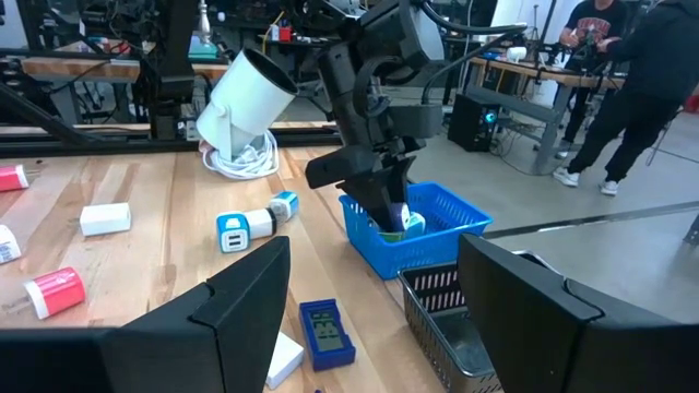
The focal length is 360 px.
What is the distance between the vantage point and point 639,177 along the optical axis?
11.025 ft

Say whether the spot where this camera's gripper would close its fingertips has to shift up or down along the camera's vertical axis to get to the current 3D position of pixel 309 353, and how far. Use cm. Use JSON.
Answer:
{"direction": "down", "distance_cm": 11.2}

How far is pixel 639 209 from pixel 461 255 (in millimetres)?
3448

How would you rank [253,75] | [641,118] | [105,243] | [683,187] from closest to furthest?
[105,243] < [253,75] < [641,118] < [683,187]

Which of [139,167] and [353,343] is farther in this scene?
[139,167]

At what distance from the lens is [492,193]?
2.761 meters

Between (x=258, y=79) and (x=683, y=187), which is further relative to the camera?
(x=683, y=187)

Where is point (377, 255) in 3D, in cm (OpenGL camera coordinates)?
(3.1, -6.4, -38.1)

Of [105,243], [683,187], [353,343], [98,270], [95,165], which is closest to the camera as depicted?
[353,343]

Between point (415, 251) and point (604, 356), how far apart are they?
1.067 ft

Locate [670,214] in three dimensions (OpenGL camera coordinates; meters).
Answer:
(2.460, -0.140, -2.687)

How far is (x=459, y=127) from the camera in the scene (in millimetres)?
3647

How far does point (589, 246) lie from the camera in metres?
2.196

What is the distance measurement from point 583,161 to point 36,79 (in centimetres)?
346.3

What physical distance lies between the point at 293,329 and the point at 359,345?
0.062 meters

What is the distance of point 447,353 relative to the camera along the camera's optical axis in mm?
257

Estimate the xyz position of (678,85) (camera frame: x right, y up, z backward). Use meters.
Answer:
(2.026, 0.677, -2.159)

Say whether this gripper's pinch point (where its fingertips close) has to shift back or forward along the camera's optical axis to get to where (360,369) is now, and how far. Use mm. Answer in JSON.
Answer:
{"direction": "forward", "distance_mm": 182}

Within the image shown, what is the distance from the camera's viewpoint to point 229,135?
567 mm

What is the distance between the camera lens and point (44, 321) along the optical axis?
302 millimetres

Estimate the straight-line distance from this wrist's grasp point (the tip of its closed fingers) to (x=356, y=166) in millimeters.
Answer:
211

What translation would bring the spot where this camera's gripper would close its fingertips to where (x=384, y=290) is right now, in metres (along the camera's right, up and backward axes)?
(0.029, -0.082, -0.270)

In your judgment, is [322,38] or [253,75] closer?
[322,38]

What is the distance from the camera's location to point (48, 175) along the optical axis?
540 millimetres

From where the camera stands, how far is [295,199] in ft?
1.609

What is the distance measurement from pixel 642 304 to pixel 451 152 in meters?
2.099

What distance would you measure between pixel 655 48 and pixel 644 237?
1203mm
